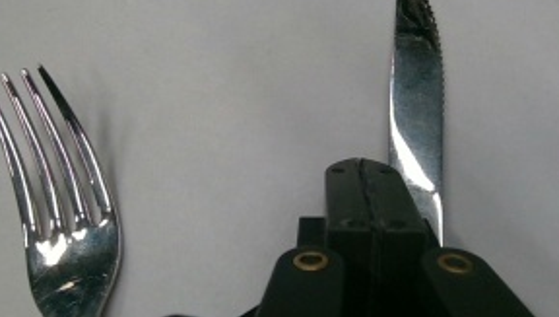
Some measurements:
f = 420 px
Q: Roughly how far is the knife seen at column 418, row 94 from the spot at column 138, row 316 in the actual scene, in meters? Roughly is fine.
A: roughly 0.10 m
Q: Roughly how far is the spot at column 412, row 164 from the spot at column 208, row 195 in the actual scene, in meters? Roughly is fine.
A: roughly 0.06 m
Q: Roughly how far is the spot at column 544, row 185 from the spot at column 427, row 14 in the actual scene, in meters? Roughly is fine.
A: roughly 0.06 m
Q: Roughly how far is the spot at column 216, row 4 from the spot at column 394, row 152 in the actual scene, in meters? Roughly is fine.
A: roughly 0.07 m
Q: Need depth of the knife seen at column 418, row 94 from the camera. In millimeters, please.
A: Roughly 120 mm from the viewpoint.
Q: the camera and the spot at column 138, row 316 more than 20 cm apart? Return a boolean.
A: False
